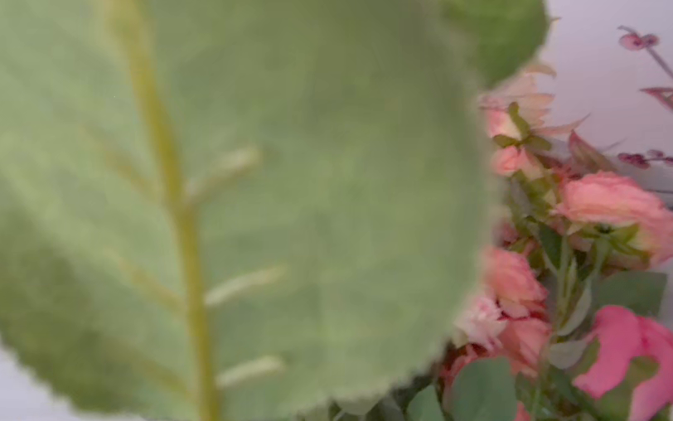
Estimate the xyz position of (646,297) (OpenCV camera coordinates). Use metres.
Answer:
(0.192, 0.046, 0.424)

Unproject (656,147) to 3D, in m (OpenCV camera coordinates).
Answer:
(0.223, -0.048, 0.454)

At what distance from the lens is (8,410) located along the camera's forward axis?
58.0 centimetres

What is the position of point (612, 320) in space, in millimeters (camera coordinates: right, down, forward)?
(148, 52, 368)

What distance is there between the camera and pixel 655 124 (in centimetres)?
43.5

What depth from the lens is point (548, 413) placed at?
387 millimetres

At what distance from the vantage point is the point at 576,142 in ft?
1.586

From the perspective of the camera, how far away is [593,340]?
0.369 meters

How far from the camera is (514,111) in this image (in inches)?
18.79

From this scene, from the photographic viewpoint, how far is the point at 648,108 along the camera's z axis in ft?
1.395

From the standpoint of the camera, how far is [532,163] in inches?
18.91

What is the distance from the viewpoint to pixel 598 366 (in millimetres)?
360

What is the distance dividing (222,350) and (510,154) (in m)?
0.434
